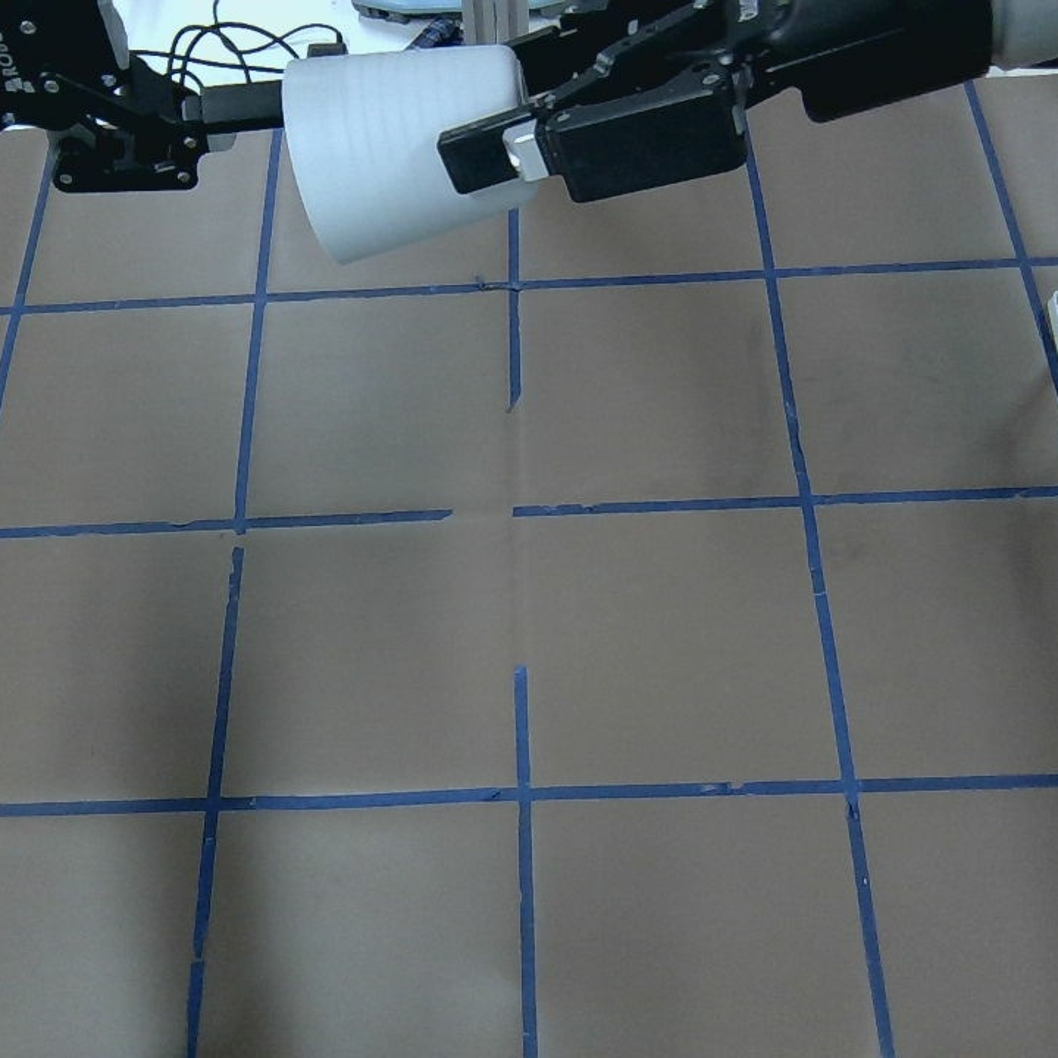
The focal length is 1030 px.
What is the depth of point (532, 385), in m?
0.937
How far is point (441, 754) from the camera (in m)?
0.801
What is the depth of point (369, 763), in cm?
80.0
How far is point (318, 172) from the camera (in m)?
0.371
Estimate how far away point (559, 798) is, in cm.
78.1
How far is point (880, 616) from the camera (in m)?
0.832
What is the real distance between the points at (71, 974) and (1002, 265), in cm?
98.9
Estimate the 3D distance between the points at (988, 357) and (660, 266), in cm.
30.7
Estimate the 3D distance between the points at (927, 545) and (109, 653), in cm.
68.6
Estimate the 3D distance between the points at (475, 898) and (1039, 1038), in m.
0.397
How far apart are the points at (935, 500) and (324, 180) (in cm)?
66.3
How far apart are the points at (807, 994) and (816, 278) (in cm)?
61.9
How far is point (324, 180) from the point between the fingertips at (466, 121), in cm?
6.2
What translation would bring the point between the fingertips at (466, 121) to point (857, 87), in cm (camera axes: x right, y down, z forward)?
12.7, 1.4, -6.2
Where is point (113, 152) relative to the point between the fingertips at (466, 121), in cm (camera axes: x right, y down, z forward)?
-15.0, -0.4, 4.2
